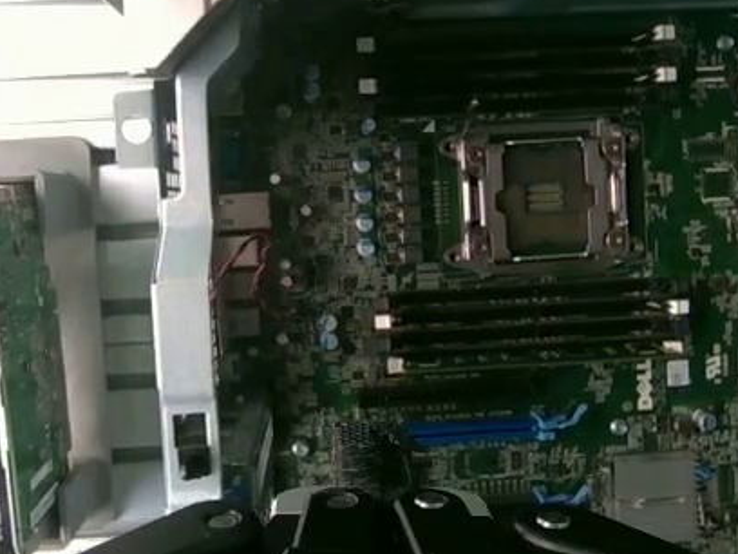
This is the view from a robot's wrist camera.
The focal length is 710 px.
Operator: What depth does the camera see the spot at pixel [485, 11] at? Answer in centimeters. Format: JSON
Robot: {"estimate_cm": 34.7}
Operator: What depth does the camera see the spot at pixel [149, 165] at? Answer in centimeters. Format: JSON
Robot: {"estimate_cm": 21.9}
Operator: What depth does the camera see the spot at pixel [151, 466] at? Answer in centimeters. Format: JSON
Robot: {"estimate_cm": 38.3}
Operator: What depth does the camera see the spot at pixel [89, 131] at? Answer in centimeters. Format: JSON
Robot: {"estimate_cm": 36.4}
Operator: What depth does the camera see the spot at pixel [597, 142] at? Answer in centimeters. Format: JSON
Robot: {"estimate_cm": 36.0}
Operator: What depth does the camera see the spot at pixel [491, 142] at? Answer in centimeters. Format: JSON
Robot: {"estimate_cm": 35.8}
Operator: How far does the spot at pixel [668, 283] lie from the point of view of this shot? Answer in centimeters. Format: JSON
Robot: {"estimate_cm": 36.6}
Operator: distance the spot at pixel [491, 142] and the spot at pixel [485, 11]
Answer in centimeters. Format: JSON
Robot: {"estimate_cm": 6.4}
